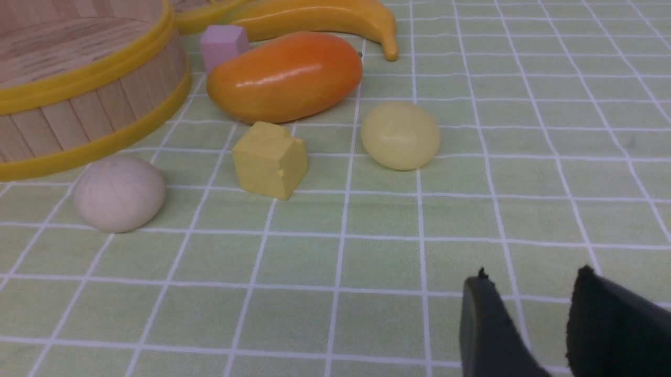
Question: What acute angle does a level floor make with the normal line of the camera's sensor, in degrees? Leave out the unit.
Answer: 42

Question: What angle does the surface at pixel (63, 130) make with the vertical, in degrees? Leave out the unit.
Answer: 5

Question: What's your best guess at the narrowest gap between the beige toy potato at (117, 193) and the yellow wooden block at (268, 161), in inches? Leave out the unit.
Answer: 1.7

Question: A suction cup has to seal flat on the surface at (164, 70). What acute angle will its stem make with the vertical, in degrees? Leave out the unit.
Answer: 88

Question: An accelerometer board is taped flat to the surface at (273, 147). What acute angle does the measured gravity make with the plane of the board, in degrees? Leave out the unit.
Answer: 88

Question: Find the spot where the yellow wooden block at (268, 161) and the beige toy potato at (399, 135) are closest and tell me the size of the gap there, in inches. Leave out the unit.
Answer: 1.5

